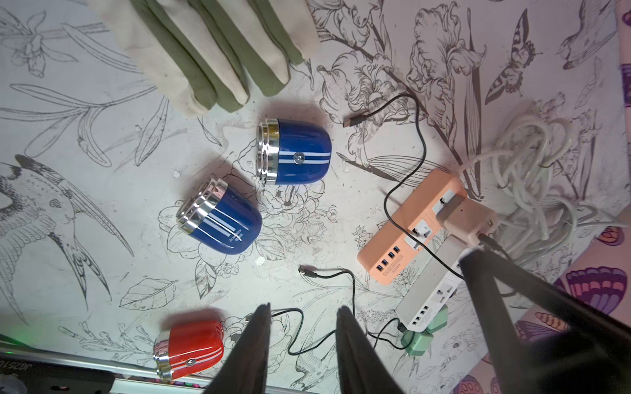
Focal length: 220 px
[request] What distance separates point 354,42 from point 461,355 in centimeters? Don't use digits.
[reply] seventy centimetres
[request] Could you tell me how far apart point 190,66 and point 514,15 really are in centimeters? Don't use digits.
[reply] thirty-five centimetres
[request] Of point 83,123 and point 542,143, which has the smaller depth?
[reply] point 83,123
